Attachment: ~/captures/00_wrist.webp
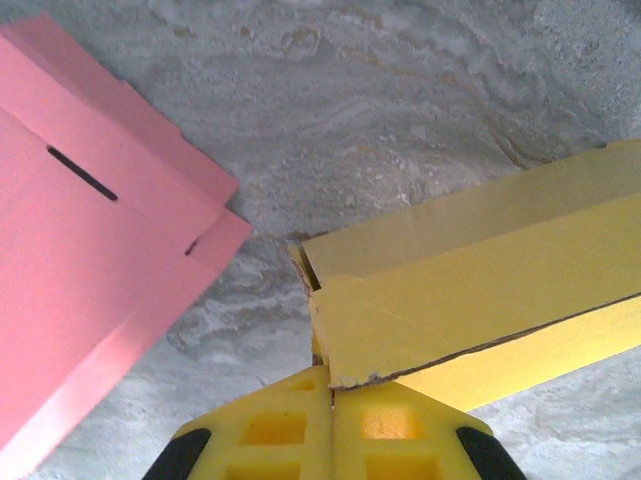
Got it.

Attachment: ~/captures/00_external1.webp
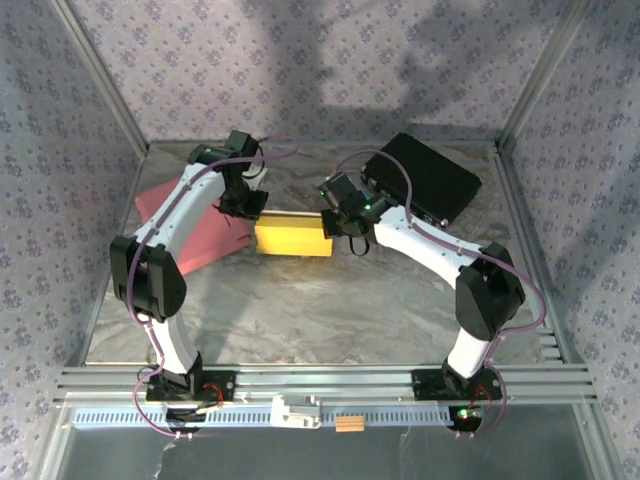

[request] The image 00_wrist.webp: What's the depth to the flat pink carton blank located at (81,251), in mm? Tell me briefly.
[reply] Somewhere near 211 mm.
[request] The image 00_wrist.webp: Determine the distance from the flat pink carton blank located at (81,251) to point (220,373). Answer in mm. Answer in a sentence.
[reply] That's roughly 116 mm.
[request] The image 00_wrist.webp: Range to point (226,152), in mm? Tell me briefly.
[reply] About 228 mm.
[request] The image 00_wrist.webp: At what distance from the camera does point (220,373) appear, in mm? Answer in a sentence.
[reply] The depth is 262 mm.
